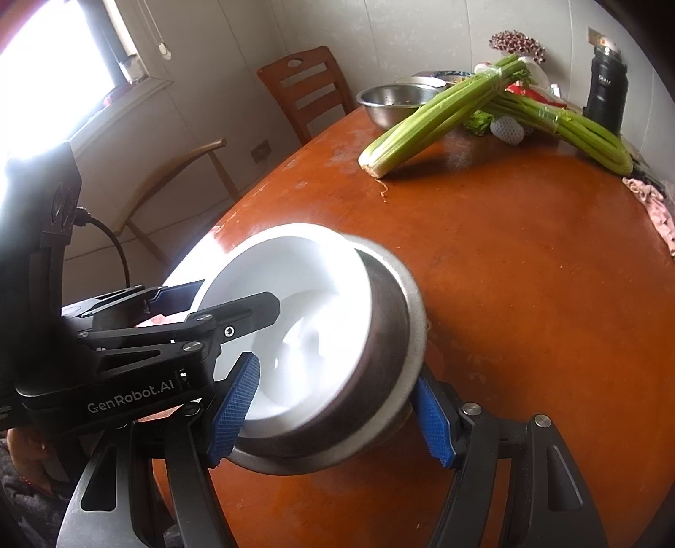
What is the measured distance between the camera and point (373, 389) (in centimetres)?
9.8

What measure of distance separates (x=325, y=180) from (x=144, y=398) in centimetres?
34.0

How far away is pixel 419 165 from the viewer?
318mm

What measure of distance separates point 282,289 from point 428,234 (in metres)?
0.168

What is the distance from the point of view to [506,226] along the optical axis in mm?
233

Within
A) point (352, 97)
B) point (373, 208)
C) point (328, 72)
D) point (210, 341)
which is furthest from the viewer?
point (352, 97)

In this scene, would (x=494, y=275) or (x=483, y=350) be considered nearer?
(x=483, y=350)

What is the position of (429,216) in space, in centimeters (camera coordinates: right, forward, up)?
(10.5, 26.3, 7.8)

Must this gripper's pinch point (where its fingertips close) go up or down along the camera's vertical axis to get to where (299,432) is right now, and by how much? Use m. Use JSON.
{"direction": "down", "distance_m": 0.021}

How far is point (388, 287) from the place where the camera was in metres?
0.122

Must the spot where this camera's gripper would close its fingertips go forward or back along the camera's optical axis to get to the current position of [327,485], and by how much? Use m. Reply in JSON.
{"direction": "forward", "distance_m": 0.020}

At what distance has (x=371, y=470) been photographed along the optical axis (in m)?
0.150

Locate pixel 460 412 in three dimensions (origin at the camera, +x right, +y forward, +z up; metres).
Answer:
(0.042, 0.072, -0.041)

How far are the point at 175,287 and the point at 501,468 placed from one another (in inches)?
10.38

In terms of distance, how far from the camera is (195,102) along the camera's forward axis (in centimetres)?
69.3

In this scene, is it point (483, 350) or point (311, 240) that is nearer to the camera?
point (311, 240)

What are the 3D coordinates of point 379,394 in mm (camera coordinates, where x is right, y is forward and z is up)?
(19, 98, -43)

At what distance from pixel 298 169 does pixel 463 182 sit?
0.799 ft

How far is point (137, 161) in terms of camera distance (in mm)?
620

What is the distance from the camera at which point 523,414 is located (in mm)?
140

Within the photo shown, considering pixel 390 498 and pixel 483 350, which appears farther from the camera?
pixel 483 350

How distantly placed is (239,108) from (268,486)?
3.963 feet

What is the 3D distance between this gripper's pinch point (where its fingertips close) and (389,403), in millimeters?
41

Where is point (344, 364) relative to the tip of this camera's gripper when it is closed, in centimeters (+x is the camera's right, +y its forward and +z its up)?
(0.4, -3.2, 0.7)

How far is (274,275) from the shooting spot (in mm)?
157

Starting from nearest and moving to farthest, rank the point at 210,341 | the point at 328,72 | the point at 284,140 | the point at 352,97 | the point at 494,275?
the point at 210,341
the point at 494,275
the point at 328,72
the point at 352,97
the point at 284,140

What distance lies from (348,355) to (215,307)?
0.216 feet
